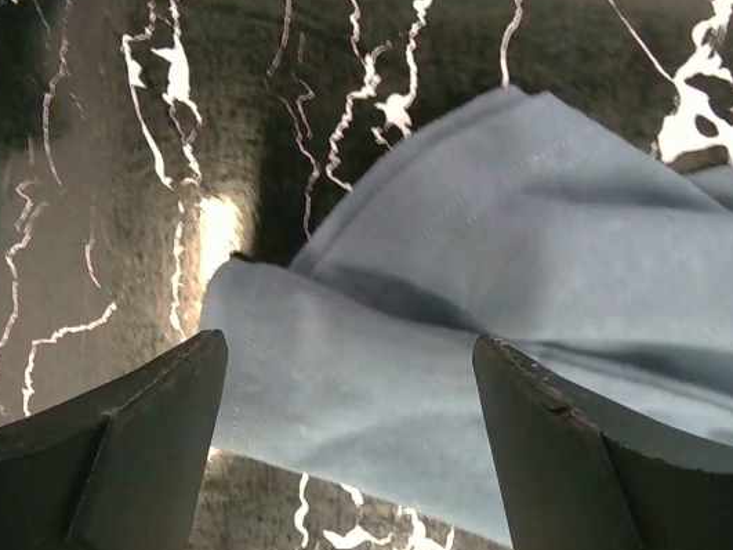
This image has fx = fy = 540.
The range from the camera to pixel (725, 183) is 17 cm.
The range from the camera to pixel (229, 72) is 16 cm.
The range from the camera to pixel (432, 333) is 16 cm.
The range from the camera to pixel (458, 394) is 17 cm.
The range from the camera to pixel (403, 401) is 17 cm.
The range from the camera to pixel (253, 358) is 17 cm.
